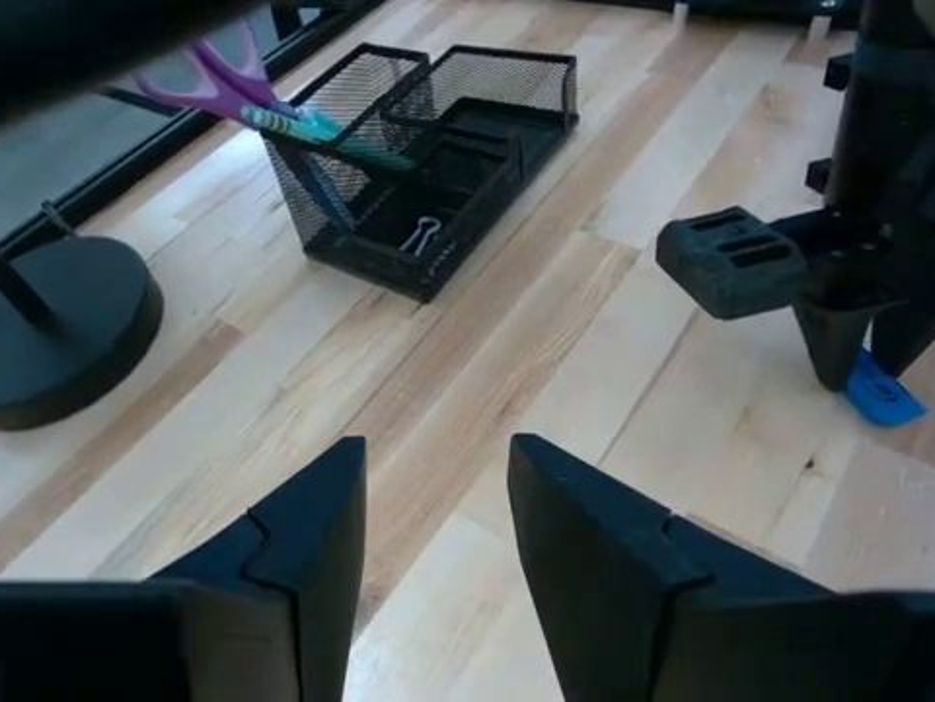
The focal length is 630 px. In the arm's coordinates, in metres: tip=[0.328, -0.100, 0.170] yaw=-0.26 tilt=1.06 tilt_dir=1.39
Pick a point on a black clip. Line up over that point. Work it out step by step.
Black clip: pixel (423, 234)
Going straight down, the gripper lands: below the image
Gap right in the image ≈ -0.008 m
Gap up in the image ≈ 0.272 m
Image right, in the arm's axes = (cos(yaw), sin(yaw)) = (cos(-0.26), sin(-0.26)) = (0.966, -0.257)
Image up, in the arm's axes = (-sin(yaw), cos(yaw)) = (0.257, 0.966)
Move = gap right × image right + gap up × image up = -0.008 × (0.966, -0.257) + 0.272 × (0.257, 0.966) = (0.062, 0.265) m
Goal = tip + move = (0.328, -0.100) + (0.062, 0.265) = (0.390, 0.165) m
Length of the move = √(0.062² + 0.265²) = 0.272 m
Lined up already (within 0.02 m)? 0.272 ≥ 0.02, so no
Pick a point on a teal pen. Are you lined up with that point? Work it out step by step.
Teal pen: pixel (322, 129)
Going straight down, the gripper lands: below the image
Gap right in the image ≈ -0.059 m
Gap up in the image ≈ 0.277 m
Image right, in the arm's axes = (cos(yaw), sin(yaw)) = (cos(-0.26), sin(-0.26)) = (0.966, -0.257)
Image up, in the arm's axes = (-sin(yaw), cos(yaw)) = (0.257, 0.966)
Move = gap right × image right + gap up × image up = -0.059 × (0.966, -0.257) + 0.277 × (0.257, 0.966) = (0.014, 0.283) m
Goal = tip + move = (0.328, -0.100) + (0.014, 0.283) = (0.342, 0.183) m
Length of the move = √(0.014² + 0.283²) = 0.283 m
Lined up (within 0.02 m)? 0.283 ≥ 0.02, so no
